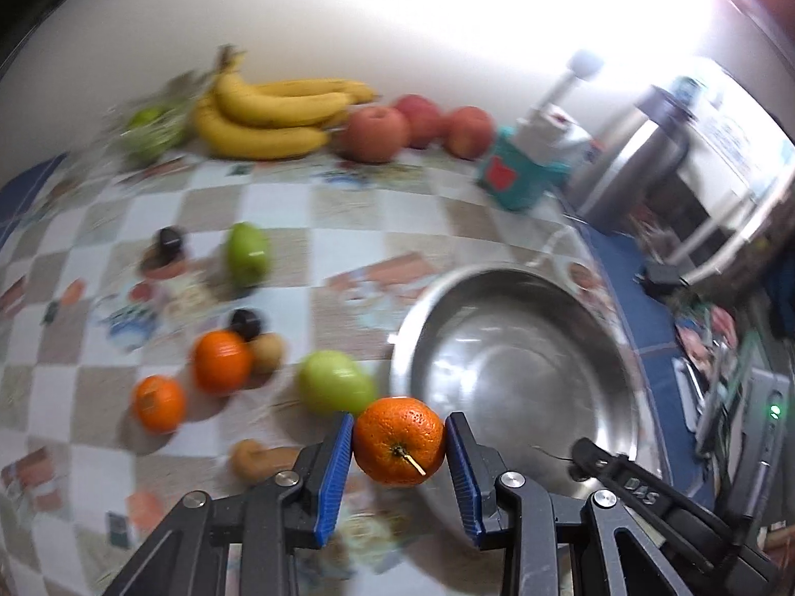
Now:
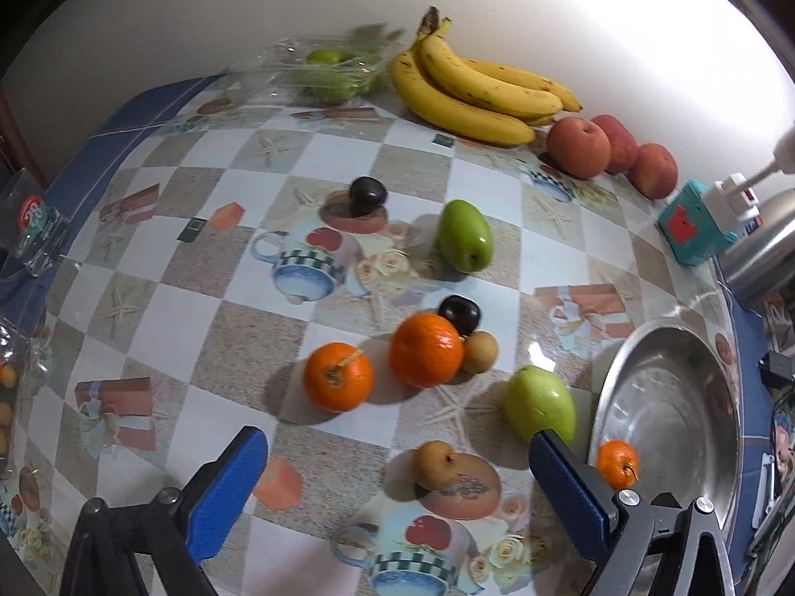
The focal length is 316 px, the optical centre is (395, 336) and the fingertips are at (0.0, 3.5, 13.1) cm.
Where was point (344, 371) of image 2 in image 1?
[154, 398]
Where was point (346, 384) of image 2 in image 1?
[158, 409]
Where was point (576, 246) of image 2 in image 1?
[372, 228]
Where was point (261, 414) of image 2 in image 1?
[121, 453]
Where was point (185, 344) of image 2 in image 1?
[61, 412]
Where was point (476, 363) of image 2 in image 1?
[262, 363]
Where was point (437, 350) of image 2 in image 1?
[216, 361]
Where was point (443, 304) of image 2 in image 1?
[233, 319]
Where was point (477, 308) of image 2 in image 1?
[254, 314]
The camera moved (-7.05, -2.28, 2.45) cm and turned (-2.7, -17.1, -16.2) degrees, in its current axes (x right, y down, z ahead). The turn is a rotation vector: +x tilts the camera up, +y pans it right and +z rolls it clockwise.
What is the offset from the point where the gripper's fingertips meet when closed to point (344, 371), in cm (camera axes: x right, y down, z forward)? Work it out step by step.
Match in image 1: (154, 398)
Lens distortion: too large to triangulate
Depth ≈ 15.2 cm
Right of the camera = (x − centre x) × depth / focal length = (344 − 395) × 15.2 / 316 = -2.5 cm
Down from the camera = (y − centre y) × depth / focal length = (371 − 336) × 15.2 / 316 = 1.7 cm
Offset = (right, down, depth) − fingertips = (-2.5, 1.7, 15.2) − (0.0, 3.5, 13.1) = (-2.5, -1.8, 2.1) cm
Is that point where the fingertips would close? no
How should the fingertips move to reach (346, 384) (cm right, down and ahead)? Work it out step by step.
Match in image 1: (158, 409)
Lens distortion: too large to triangulate
Depth ≈ 15.2 cm
Right of the camera = (x − centre x) × depth / focal length = (346 − 395) × 15.2 / 316 = -2.4 cm
Down from the camera = (y − centre y) × depth / focal length = (384 − 336) × 15.2 / 316 = 2.3 cm
Offset = (right, down, depth) − fingertips = (-2.4, 2.3, 15.2) − (0.0, 3.5, 13.1) = (-2.4, -1.2, 2.1) cm
Is that point where the fingertips would close? no
